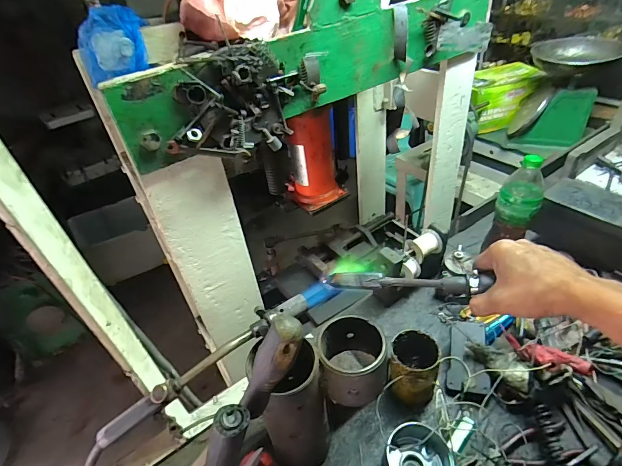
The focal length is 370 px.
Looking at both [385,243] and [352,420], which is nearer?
[352,420]

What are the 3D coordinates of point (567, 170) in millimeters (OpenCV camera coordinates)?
(714, -174, 1022)

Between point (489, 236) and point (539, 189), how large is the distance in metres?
0.14

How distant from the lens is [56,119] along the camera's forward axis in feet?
6.95

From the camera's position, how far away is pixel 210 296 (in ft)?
2.35

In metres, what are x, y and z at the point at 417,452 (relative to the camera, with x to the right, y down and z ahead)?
(0.163, 0.337, 0.562)

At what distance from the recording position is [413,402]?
61.0 cm

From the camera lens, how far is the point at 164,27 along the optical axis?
54.8cm

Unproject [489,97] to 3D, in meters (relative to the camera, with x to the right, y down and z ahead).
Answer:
(0.673, -0.511, 1.387)

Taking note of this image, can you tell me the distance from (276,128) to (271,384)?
40.4 cm

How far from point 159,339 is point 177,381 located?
6.364 feet

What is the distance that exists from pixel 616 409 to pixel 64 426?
5.964ft

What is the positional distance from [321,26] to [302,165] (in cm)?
33.7

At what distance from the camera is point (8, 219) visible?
288mm

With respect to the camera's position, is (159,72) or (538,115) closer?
(159,72)

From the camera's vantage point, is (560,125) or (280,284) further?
(560,125)

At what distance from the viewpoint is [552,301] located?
349 mm

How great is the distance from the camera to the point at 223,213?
645 millimetres

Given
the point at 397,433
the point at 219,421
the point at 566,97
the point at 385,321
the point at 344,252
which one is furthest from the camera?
the point at 566,97

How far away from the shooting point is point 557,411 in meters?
0.60

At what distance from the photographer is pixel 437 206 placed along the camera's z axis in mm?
1060

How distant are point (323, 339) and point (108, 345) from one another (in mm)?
253

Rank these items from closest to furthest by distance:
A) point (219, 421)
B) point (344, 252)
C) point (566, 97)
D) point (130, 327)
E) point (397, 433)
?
point (219, 421), point (130, 327), point (397, 433), point (344, 252), point (566, 97)
